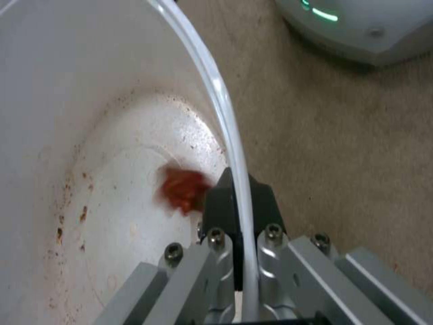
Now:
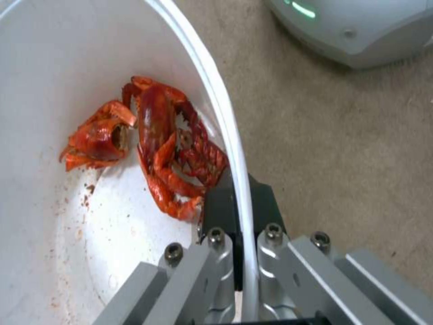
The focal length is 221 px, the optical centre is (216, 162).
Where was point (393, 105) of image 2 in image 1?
[423, 100]
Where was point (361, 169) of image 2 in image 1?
[393, 169]
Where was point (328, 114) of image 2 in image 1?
[351, 117]
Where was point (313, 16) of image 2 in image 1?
[336, 19]
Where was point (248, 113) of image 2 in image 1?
[267, 124]
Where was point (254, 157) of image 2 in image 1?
[275, 168]
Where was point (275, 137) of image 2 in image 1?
[297, 145]
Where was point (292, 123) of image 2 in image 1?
[314, 130]
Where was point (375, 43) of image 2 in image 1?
[403, 39]
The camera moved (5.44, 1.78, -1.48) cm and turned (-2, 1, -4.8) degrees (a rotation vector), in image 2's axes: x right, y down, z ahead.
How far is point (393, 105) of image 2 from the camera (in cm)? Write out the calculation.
In image 1: (423, 100)
Lens distortion: small, but non-square pixels can throw off triangulation
Estimated depth ≈ 56.3 cm
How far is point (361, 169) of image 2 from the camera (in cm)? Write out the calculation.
In image 1: (393, 169)
Lens distortion: small
Without the rotation = (393, 169) rotated by (2, -1, 4.8) degrees = (386, 176)
Shift in x = 386 − 361 = 25 px
Pixels from centre = 386 − 216 = 170 px
Depth = (focal length × move right − pixels from centre × move ahead) ÷ shift = (221 × 5.44 − 170 × (-1.48)) ÷ 25 = (1202.24 − (-251.6)) ÷ 25 = 1453.84 ÷ 25 = 58.2 cm
